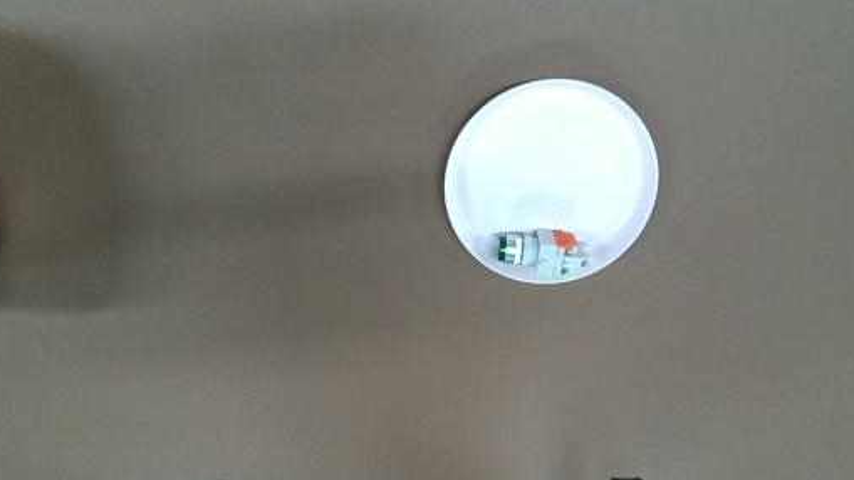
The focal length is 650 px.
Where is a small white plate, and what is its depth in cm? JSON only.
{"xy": [556, 153], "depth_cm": 56.3}
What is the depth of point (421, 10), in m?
0.516
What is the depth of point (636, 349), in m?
0.652
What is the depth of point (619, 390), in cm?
67.1
